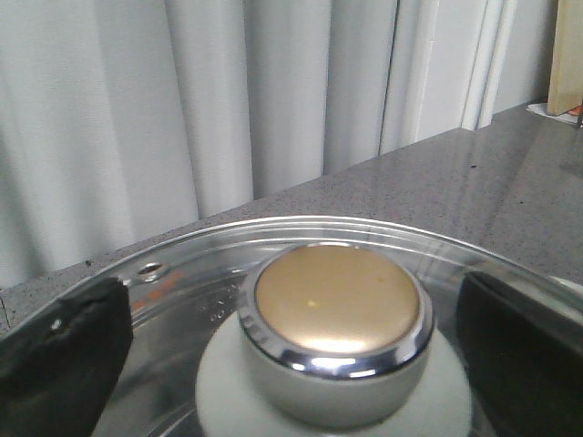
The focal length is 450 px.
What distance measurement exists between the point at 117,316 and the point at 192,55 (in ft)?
1.154

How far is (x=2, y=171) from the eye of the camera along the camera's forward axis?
0.382 meters

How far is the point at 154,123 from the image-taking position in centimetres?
41.1

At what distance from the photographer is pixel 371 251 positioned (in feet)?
0.373

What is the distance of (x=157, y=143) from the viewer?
0.423 m

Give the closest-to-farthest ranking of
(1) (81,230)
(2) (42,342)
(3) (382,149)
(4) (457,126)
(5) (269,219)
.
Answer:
(2) (42,342) → (5) (269,219) → (1) (81,230) → (3) (382,149) → (4) (457,126)

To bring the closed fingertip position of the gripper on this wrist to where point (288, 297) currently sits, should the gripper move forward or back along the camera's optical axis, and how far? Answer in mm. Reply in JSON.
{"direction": "back", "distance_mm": 18}

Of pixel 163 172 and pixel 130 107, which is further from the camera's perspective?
pixel 163 172

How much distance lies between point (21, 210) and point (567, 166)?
0.672 m

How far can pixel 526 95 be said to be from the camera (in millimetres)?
874

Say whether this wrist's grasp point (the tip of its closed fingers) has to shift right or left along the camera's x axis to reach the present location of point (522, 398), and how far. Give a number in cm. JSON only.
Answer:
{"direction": "right", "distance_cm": 4.6}

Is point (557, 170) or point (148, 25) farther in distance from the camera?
point (557, 170)

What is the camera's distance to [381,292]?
10.0 cm

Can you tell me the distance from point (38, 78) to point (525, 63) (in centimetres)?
79.2

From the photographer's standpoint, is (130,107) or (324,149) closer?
(130,107)

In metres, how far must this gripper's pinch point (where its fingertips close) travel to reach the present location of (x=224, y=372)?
0.020

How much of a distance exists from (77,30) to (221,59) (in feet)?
0.421

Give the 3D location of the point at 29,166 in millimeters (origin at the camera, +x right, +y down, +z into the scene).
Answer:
(-224, -29, 387)

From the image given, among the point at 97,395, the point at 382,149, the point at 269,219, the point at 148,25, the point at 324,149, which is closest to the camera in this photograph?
the point at 97,395

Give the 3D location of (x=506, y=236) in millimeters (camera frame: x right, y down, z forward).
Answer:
(226, 38, 478)

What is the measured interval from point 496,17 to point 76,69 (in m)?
0.603

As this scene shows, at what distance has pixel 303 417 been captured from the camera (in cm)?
9.5

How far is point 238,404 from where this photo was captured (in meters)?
0.104

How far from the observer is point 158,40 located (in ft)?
1.245

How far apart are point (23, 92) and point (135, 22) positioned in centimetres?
10.2

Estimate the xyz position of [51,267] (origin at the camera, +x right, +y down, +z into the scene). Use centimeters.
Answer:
(-22.3, 6.2, 42.0)

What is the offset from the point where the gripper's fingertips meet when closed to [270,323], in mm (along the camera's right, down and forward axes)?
(-4, -7, -23)
